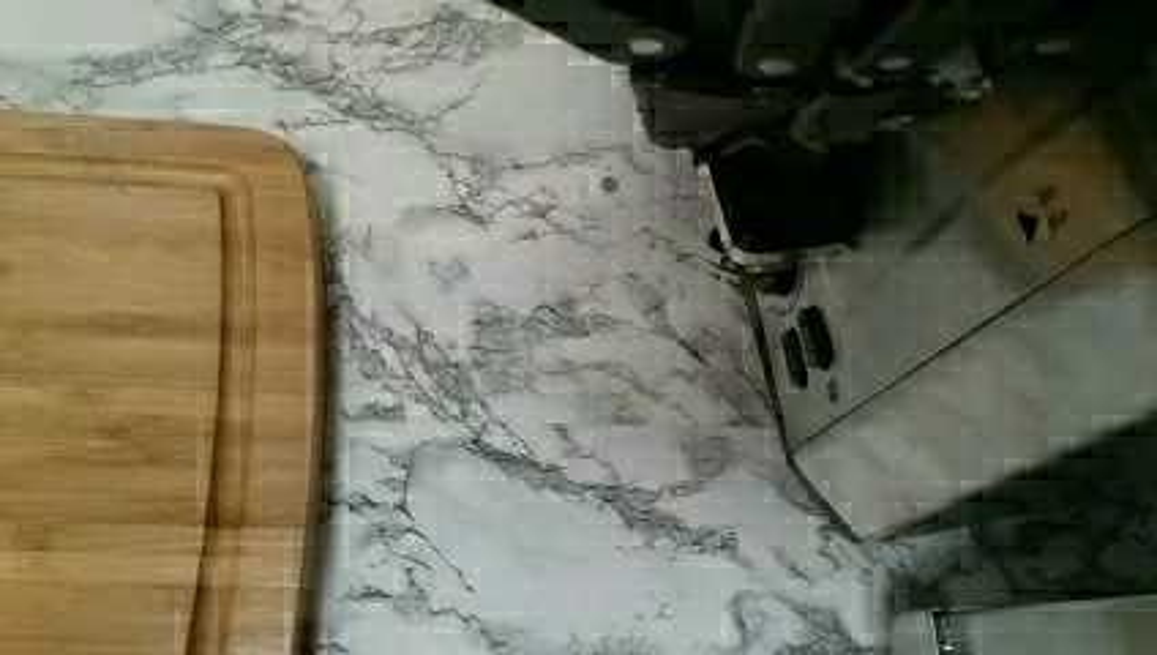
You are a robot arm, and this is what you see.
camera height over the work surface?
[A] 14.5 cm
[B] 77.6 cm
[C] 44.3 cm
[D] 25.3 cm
D
